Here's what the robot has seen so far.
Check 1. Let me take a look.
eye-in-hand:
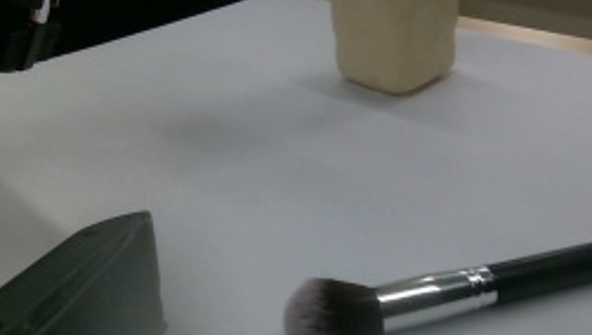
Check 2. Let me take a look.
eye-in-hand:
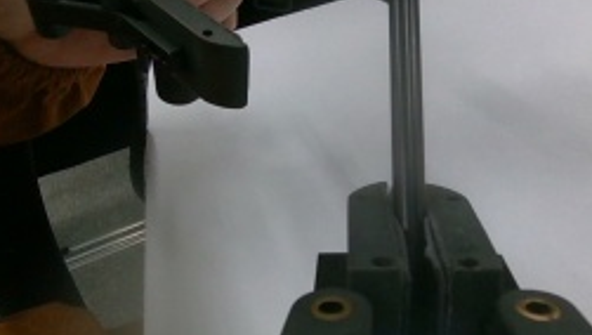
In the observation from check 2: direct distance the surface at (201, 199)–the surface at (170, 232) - 1.1 inches
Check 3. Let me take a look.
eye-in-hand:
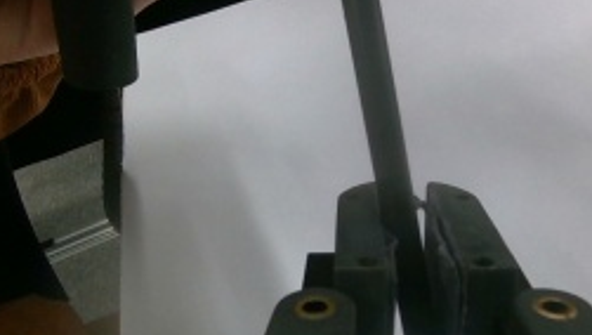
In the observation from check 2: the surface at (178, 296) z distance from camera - 10.0 inches
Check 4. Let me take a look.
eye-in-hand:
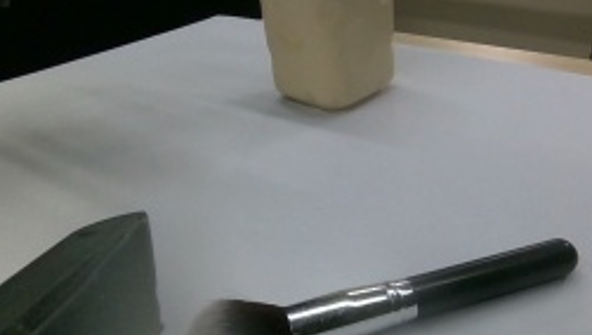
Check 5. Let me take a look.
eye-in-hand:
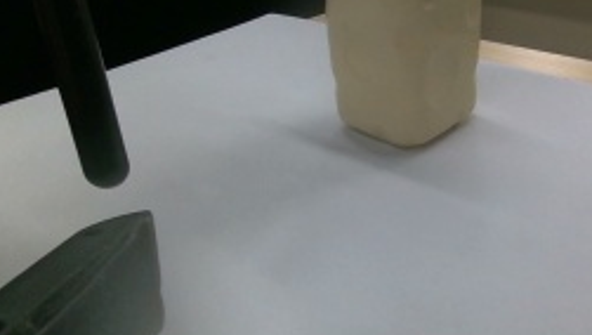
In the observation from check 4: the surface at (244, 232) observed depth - 10.9 inches
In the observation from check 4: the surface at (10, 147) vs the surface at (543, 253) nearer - the surface at (543, 253)
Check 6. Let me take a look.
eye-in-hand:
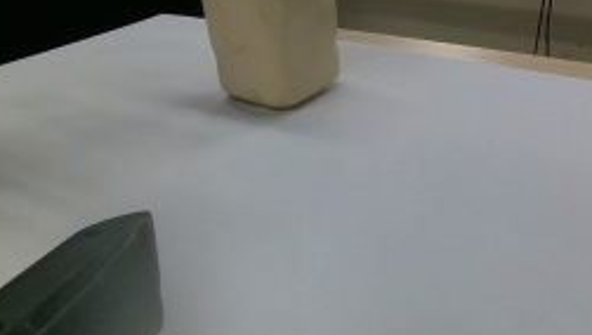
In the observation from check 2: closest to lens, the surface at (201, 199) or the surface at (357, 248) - the surface at (357, 248)
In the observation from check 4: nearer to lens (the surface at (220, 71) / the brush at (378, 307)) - the brush at (378, 307)
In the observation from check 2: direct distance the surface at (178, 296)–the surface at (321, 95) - 7.3 inches
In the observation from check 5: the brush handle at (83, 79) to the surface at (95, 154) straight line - 1.1 inches
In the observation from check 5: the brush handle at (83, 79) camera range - 7.2 inches
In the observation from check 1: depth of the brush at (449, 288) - 8.0 inches
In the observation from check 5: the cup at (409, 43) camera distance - 11.6 inches
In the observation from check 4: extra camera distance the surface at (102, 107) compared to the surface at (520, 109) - 4.2 inches
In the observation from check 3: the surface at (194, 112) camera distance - 14.5 inches
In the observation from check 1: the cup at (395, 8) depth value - 14.3 inches
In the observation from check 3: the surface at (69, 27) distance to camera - 6.8 inches
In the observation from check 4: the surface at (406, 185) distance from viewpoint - 11.6 inches
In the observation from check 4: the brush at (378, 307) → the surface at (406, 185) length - 4.5 inches
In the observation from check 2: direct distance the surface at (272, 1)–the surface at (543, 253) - 6.5 inches
